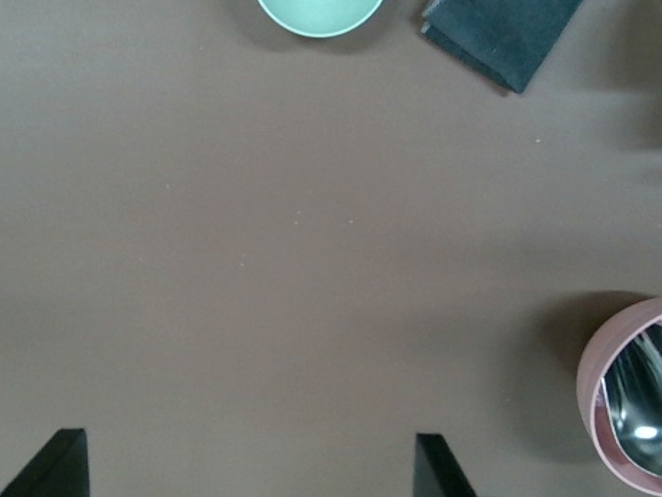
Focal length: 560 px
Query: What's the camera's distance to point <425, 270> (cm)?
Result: about 57.2 cm
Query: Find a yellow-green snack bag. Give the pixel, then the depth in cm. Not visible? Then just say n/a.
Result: n/a
